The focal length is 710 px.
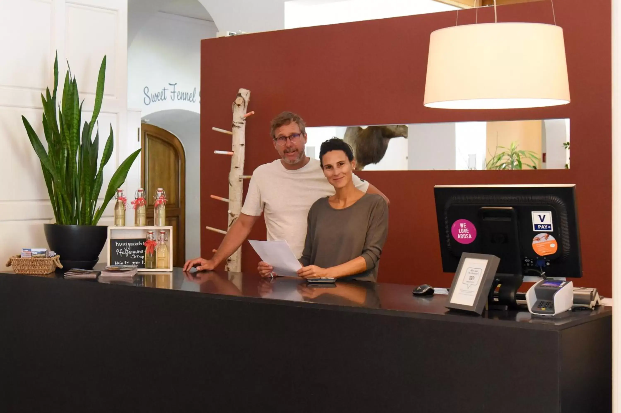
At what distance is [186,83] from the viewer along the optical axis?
30.3 ft

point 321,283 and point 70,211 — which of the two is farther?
point 70,211

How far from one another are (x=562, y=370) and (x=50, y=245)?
9.08ft

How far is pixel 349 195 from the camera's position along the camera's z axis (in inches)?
139

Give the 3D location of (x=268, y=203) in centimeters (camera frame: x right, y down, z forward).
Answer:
(-23, -2, 402)

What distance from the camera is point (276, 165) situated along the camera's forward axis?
4062mm

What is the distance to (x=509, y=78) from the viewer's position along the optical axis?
8.20 feet

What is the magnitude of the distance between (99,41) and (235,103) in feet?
4.82

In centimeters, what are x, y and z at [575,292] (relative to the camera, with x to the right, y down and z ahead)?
(92, 30, 247)

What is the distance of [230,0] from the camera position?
275 inches

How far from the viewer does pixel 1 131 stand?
4.14m

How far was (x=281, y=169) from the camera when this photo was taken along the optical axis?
4.03 metres

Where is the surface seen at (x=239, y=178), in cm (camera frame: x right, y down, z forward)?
(-58, -23, 585)

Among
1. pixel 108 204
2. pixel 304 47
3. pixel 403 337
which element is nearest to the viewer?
pixel 403 337

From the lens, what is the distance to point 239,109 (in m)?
5.80

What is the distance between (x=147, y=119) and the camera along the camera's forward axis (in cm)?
921

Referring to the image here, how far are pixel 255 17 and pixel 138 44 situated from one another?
242cm

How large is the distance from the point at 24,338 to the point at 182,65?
20.4 feet

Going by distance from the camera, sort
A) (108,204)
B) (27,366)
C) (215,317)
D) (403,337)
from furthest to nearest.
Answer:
1. (108,204)
2. (27,366)
3. (215,317)
4. (403,337)

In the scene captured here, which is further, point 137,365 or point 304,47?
point 304,47

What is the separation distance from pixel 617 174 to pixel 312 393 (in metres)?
1.34

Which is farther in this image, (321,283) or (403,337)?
(321,283)

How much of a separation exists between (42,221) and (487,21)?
10.4 feet
